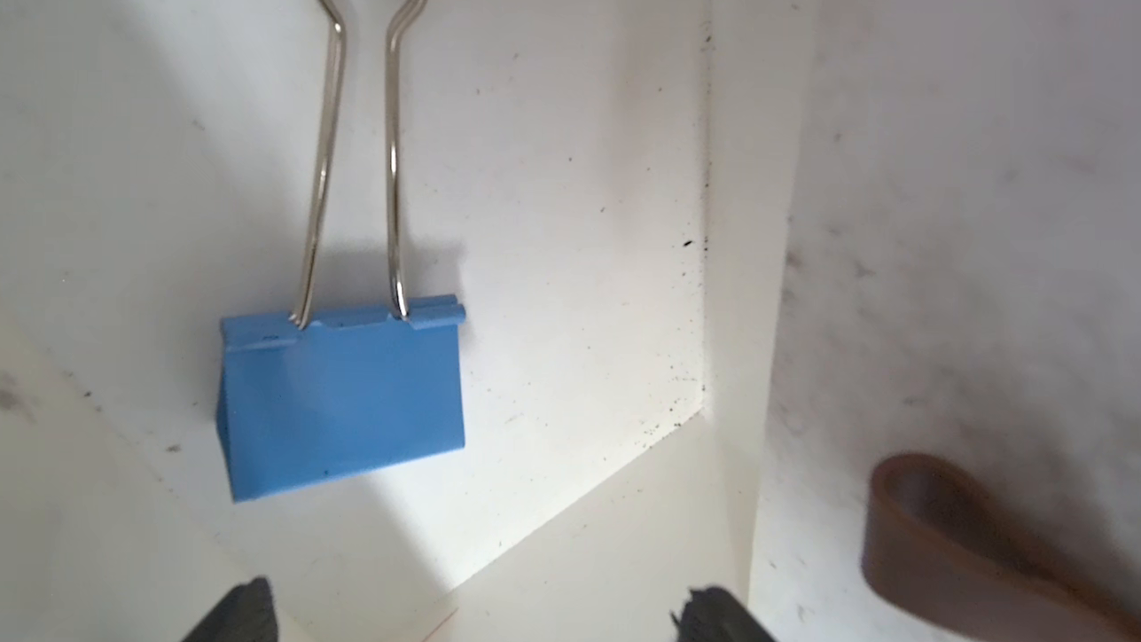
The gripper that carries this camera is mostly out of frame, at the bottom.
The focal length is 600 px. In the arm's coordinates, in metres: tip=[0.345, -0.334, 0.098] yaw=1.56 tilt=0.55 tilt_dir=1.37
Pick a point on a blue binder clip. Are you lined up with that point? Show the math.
Blue binder clip: at (342, 387)
Where the gripper would land: (369, 413)
Error right in the image ≈ -0.004 m
Error up in the image ≈ 0.007 m
Image right, in the arm's axes = (cos(yaw), sin(yaw)) = (cos(1.56), sin(1.56)) = (0.011, 1.000)
Image up, in the arm's axes = (-sin(yaw), cos(yaw)) = (-1.000, 0.011)
Move = error right · image right + error up · image up = -0.004 · (0.011, 1.000) + 0.007 · (-1.000, 0.011) = (-0.007, -0.004) m
New position = tip + move = (0.345, -0.334) + (-0.007, -0.004) = (0.338, -0.338) m
Length of the move = √((-0.007)² + (-0.004)²) = 0.008 m
Lined up (within 0.02 m)? 0.008 < 0.02, so yes
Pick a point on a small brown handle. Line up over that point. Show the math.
Small brown handle: at (951, 561)
Where the gripper would land: (369, 413)
Error right in the image ≈ 0.044 m
Error up in the image ≈ 0.027 m (measured in the arm's xy plane; from this camera angle, the point appears below the landing spot)
Image right, in the arm's axes = (cos(yaw), sin(yaw)) = (cos(1.56), sin(1.56)) = (0.011, 1.000)
Image up, in the arm's axes = (-sin(yaw), cos(yaw)) = (-1.000, 0.011)
Move = error right · image right + error up · image up = 0.044 · (0.011, 1.000) + 0.027 · (-1.000, 0.011) = (-0.027, 0.044) m
New position = tip + move = (0.345, -0.334) + (-0.027, 0.044) = (0.318, -0.290) m
Length of the move = √((-0.027)² + 0.044²) = 0.052 m
Lined up before the move (within 0.02 m)? 0.052 ≥ 0.02, so no
